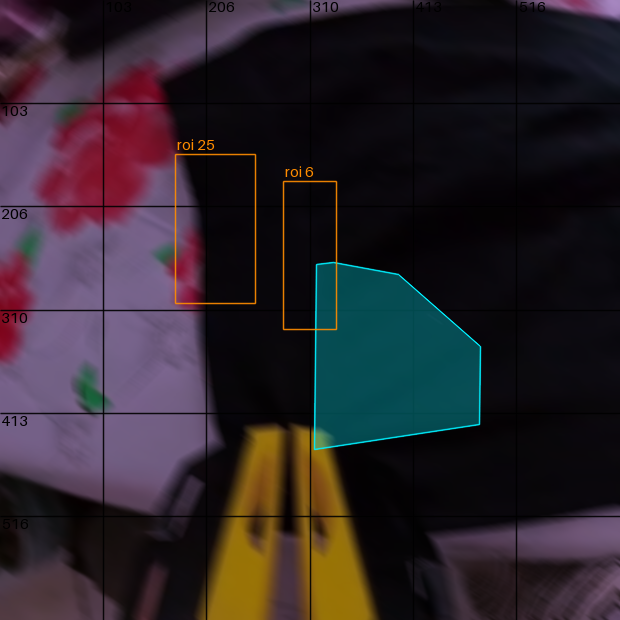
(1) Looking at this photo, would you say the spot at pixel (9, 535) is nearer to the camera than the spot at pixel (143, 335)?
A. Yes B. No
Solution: B
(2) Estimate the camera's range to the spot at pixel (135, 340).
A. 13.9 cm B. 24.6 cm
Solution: B
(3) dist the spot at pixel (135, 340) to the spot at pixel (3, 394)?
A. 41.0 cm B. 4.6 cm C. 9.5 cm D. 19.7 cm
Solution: D
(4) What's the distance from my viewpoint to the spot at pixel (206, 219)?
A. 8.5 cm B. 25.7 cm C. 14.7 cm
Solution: B
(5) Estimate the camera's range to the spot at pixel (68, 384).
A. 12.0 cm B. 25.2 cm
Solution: B
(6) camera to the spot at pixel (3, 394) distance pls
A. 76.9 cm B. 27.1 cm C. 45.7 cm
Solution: B
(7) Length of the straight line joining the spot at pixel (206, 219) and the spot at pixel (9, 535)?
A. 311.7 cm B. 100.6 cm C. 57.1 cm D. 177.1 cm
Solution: B
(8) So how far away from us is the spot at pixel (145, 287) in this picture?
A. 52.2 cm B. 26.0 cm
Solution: B
